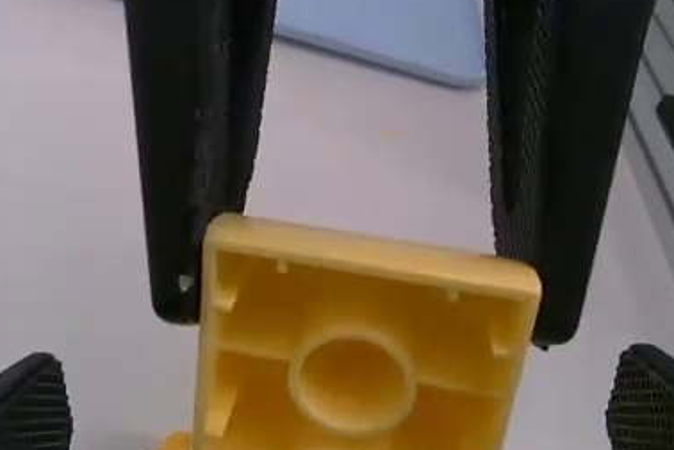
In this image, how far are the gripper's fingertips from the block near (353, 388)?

2.4 cm

